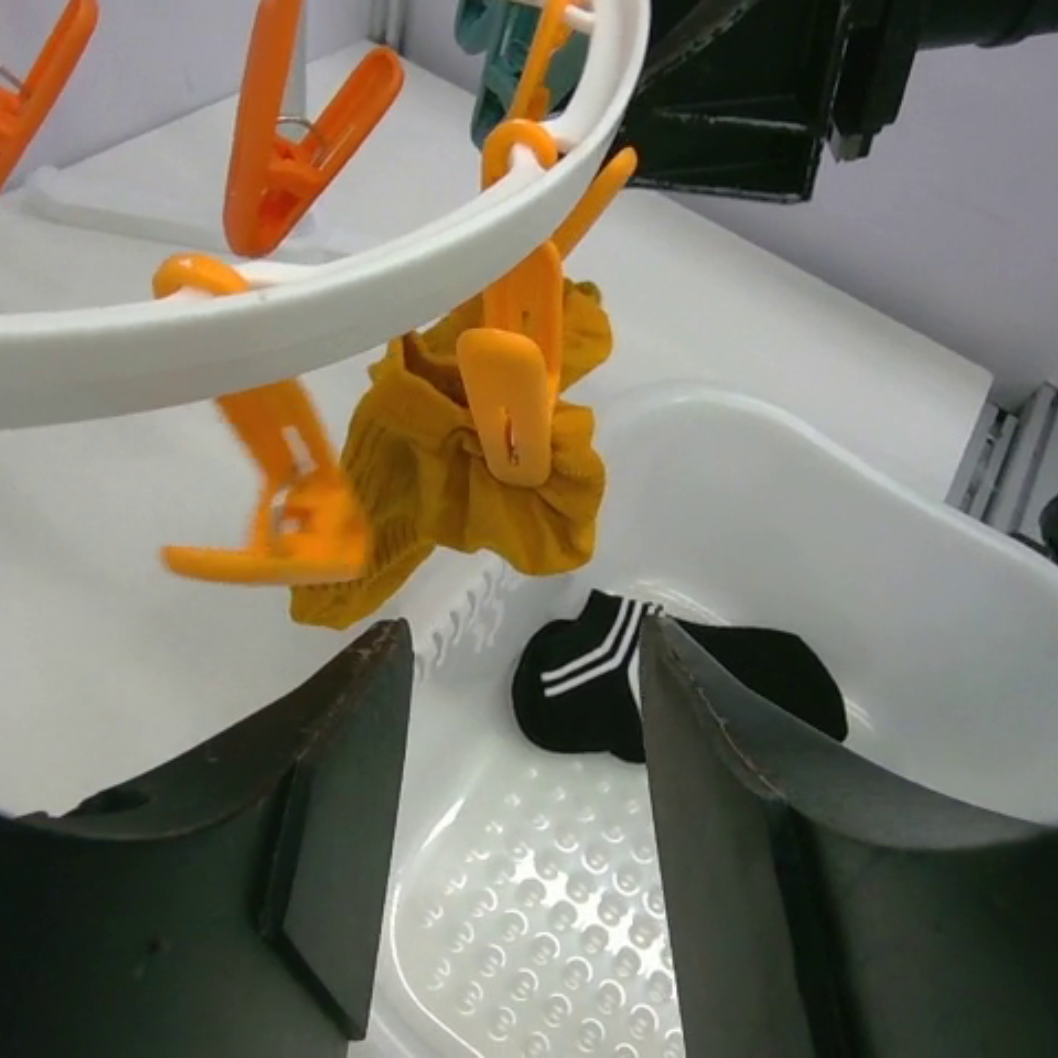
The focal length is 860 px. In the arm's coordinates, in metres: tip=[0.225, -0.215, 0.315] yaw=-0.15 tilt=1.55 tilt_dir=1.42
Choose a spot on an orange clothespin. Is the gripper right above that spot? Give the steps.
Orange clothespin: at (267, 186)
Going straight down, the gripper lands at: (405, 993)
Gap right in the picture ≈ -0.065 m
Gap up in the picture ≈ 0.114 m
Picture right, in the arm's axes = (cos(yaw), sin(yaw)) = (cos(-0.15), sin(-0.15)) = (0.989, -0.149)
Picture up, in the arm's axes = (-sin(yaw), cos(yaw)) = (0.149, 0.989)
Move = gap right × picture right + gap up × picture up = -0.065 × (0.989, -0.149) + 0.114 × (0.149, 0.989) = (-0.047, 0.122) m
Goal = tip + move = (0.225, -0.215) + (-0.047, 0.122) = (0.178, -0.093) m
Distance to move = √((-0.047)² + 0.122²) = 0.131 m
Lined up (within 0.02 m)? 0.131 ≥ 0.02, so no
